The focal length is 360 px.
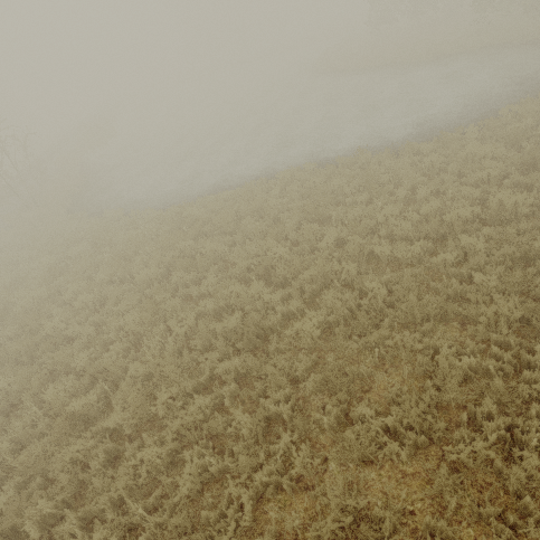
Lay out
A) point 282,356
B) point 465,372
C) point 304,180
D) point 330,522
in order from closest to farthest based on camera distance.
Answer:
point 330,522 < point 465,372 < point 282,356 < point 304,180

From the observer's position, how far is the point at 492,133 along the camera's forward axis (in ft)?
35.3

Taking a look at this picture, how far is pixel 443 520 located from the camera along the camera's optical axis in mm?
3908

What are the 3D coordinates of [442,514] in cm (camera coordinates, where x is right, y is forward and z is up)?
(207, 420, -292)

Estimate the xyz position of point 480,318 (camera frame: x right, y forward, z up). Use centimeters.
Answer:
(333, 537, -76)

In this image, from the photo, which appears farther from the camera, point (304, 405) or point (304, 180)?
point (304, 180)

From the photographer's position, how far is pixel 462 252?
700 cm

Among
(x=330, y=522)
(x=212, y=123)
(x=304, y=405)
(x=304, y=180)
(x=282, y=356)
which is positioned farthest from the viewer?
(x=212, y=123)

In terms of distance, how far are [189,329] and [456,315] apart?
560cm

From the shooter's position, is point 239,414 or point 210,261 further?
point 210,261

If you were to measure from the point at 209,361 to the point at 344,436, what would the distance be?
315 cm

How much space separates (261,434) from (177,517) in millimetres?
1469

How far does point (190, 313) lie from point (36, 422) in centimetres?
363

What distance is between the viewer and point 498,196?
299 inches

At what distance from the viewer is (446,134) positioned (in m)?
10.9

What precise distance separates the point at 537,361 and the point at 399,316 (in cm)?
215

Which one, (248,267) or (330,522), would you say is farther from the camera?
(248,267)

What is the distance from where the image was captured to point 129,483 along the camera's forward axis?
223 inches

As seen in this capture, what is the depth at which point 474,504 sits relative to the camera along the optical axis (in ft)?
12.8
